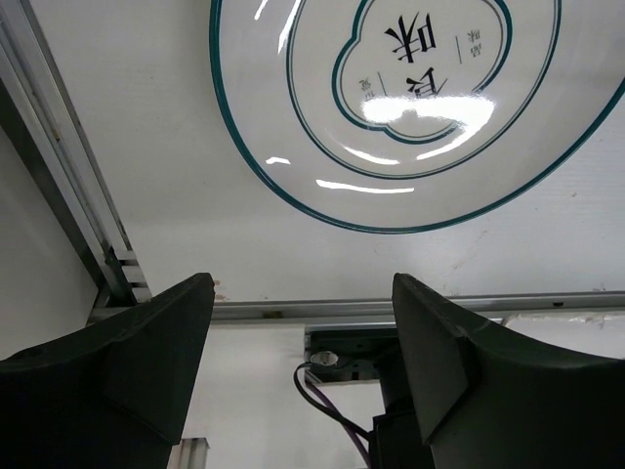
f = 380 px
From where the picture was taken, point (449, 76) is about 19.4 centimetres away.
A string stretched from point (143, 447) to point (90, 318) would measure 32.9 centimetres.
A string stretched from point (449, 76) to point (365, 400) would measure 41.0 centimetres.
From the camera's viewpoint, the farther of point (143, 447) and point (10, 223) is point (10, 223).
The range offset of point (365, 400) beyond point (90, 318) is 11.9 centimetres.
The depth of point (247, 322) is 36.3 centimetres.
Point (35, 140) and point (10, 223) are 6.6 centimetres apart.
